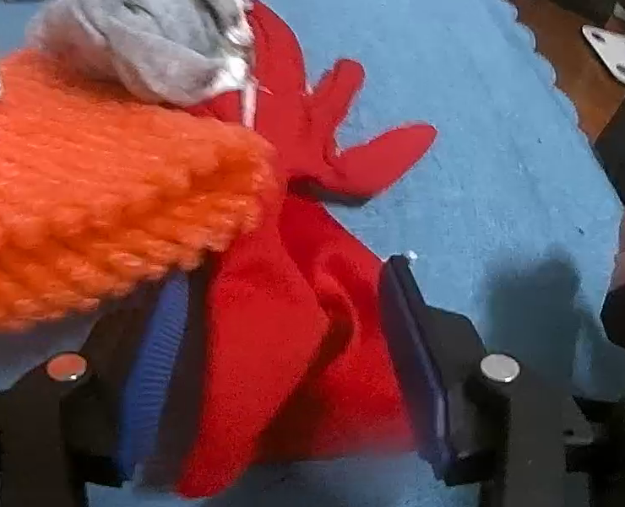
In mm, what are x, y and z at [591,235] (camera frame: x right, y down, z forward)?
(122, -3, 205)

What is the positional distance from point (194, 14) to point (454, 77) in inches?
6.30

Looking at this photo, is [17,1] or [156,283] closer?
[156,283]

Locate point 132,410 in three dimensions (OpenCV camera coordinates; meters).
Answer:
(-0.028, 0.026, 0.078)

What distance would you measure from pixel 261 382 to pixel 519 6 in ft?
5.60

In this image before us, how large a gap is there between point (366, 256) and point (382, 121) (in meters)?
0.08

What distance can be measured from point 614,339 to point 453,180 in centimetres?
10.1

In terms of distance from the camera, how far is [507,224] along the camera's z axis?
0.20m

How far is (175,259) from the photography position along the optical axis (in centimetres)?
11.2

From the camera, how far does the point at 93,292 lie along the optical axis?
10.5 cm

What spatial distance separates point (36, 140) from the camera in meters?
0.12

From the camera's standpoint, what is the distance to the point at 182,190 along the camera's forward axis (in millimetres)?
112

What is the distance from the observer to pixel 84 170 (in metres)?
0.11

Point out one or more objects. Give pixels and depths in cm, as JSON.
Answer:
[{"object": "grey sock ball", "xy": [154, 31], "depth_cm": 12.9}, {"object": "red glove", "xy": [280, 267], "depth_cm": 13.9}]

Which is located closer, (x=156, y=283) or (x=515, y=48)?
(x=156, y=283)

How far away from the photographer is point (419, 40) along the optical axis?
0.27m

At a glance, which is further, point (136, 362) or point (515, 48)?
point (515, 48)

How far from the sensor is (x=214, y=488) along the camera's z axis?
0.12 metres
